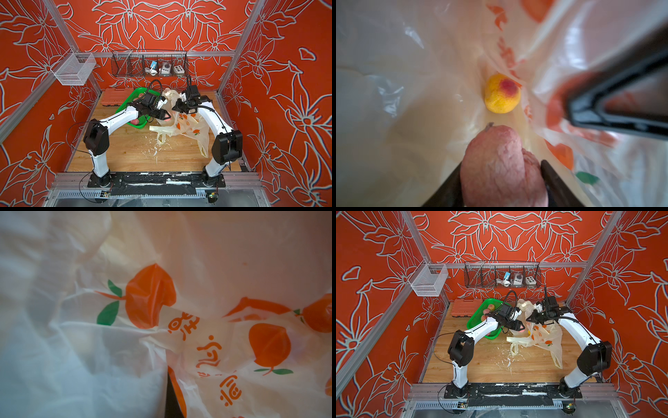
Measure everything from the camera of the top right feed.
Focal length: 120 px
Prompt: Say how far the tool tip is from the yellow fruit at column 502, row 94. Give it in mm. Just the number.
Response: 119

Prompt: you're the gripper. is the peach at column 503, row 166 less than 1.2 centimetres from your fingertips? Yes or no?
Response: no

